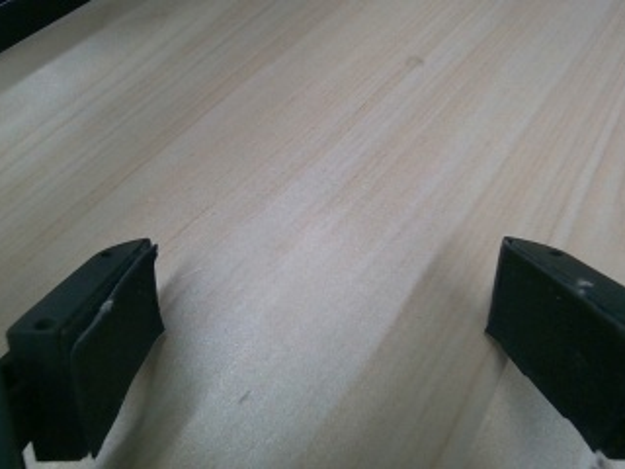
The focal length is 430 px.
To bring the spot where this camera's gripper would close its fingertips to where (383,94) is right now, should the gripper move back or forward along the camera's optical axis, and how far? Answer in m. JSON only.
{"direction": "forward", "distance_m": 0.027}

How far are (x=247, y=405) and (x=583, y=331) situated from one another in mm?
66

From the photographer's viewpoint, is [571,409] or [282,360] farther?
[282,360]

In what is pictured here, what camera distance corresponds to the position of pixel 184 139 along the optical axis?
12.7 centimetres

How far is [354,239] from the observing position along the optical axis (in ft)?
0.375

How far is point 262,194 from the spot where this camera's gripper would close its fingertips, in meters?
0.025

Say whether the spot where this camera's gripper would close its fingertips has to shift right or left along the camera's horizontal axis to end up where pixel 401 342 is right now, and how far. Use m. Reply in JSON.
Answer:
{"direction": "right", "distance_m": 0.019}

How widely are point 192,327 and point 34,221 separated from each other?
55mm

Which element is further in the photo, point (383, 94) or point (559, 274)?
point (383, 94)

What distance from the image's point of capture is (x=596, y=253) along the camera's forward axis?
11.6 centimetres

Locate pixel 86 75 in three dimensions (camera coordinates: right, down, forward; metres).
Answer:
(-0.076, -0.054, 0.138)

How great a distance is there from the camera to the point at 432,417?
9.5 cm

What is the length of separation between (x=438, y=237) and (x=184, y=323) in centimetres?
7.0

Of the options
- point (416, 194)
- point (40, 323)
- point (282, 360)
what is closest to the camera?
point (40, 323)

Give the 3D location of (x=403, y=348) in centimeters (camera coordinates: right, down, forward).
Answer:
(2.1, 2.7, 10.1)

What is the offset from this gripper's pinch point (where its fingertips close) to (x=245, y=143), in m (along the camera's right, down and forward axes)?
(-0.022, -0.035, 0.014)

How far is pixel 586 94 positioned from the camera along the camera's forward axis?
146mm

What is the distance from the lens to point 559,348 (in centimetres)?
7.2

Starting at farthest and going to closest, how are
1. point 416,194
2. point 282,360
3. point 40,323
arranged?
point 416,194 → point 282,360 → point 40,323

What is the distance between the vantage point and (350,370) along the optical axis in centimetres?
9.8

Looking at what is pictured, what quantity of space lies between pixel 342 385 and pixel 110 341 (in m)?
0.052

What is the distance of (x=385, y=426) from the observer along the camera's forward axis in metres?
0.093

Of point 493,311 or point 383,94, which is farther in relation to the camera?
point 383,94

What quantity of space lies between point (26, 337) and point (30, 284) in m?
0.057

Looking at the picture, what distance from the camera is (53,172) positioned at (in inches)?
4.67

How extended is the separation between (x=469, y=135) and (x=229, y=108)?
0.248 feet

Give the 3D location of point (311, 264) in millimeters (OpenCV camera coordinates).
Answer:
(-1, 8, 110)
